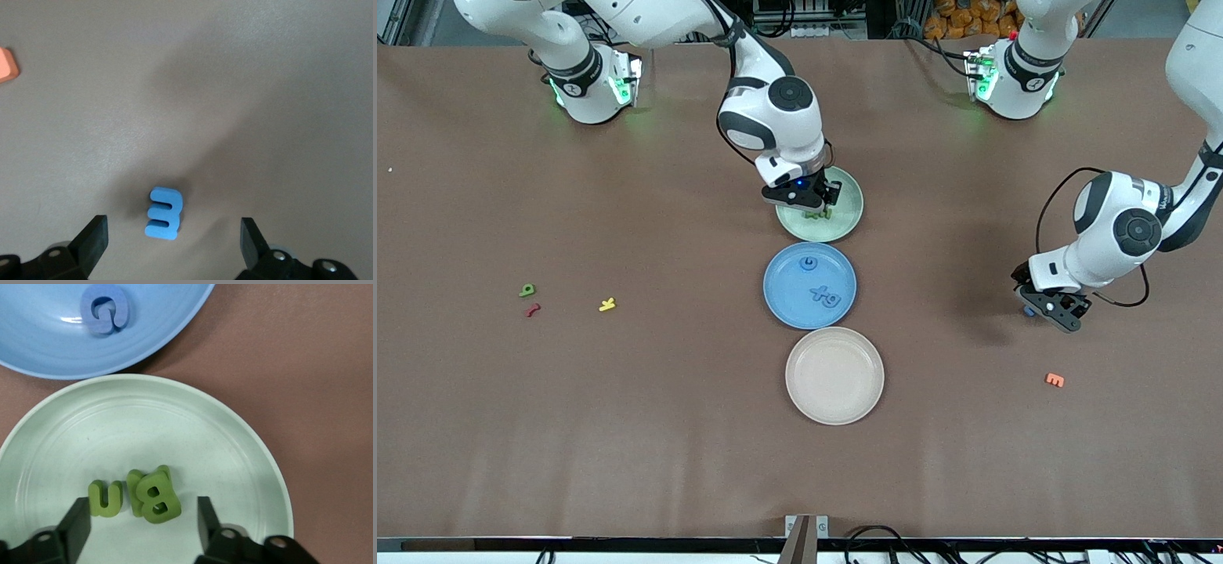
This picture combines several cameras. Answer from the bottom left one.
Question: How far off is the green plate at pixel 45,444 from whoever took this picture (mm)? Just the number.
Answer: 181

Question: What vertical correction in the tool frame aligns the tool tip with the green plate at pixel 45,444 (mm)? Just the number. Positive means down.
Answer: -35

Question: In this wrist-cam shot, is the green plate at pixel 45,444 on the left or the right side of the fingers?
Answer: left

